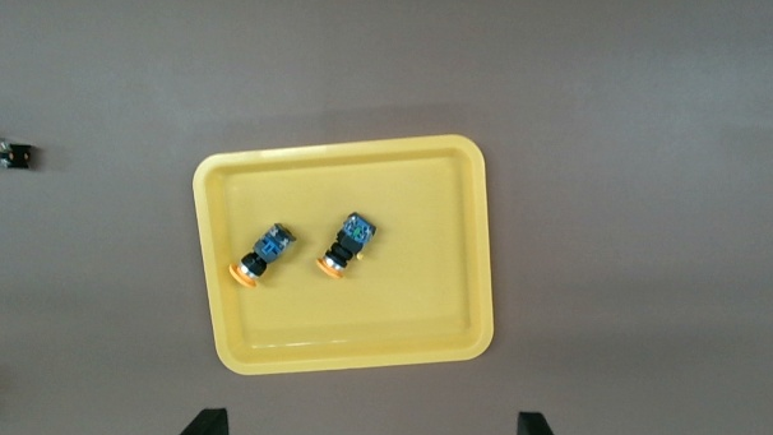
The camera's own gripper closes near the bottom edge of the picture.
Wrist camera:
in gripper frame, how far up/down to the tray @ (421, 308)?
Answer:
The gripper should go 2.8 inches down.
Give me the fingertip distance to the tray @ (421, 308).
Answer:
About 17.6 inches straight-line.
